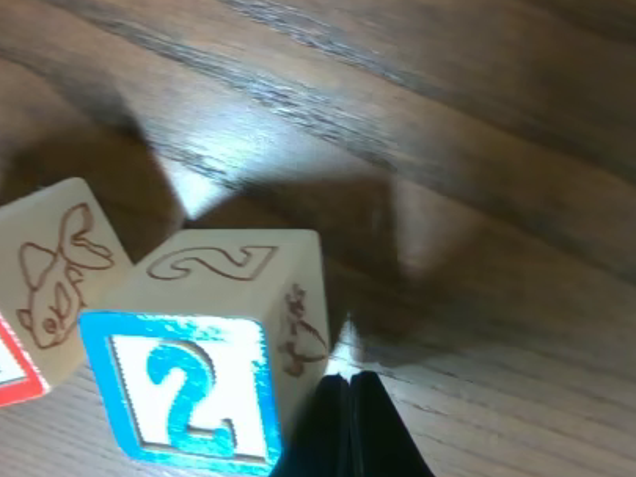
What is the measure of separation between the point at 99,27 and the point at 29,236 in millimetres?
38

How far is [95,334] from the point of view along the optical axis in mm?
78

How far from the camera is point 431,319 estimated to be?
95 mm

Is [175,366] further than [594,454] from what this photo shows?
No

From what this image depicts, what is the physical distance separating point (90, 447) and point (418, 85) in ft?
0.411

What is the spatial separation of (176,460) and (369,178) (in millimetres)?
56

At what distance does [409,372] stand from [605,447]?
1.61 inches

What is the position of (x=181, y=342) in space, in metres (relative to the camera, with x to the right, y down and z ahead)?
(-0.019, 0.015, 0.074)

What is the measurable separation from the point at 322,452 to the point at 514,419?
0.169ft

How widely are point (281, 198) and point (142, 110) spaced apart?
0.099 feet

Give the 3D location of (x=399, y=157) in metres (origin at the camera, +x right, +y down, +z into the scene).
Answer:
(0.014, -0.014, 0.085)

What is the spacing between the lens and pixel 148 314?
0.075 metres

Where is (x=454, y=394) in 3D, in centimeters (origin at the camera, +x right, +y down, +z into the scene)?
(2.8, 3.1, 10.2)

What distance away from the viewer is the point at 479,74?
0.076 metres

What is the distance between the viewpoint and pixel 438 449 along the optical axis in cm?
10.8

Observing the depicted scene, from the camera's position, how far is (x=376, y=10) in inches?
3.01

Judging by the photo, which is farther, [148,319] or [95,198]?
[95,198]

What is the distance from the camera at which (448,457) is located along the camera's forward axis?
10.9 centimetres

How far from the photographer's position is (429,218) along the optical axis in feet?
0.288

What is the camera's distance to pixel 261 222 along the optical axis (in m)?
0.097
